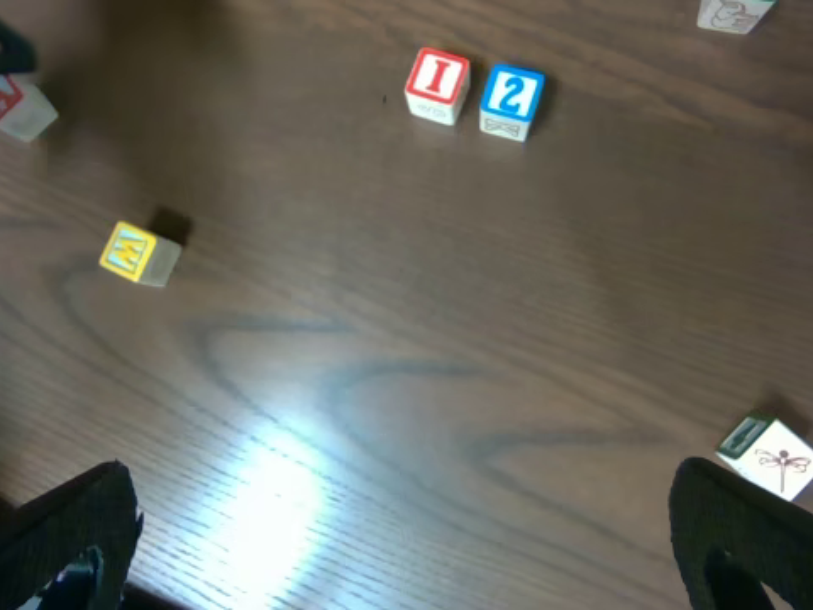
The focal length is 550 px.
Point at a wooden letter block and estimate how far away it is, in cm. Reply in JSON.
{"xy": [141, 255], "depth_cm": 33.2}
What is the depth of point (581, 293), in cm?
32.3
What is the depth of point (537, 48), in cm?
33.9
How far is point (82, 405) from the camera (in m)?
0.36
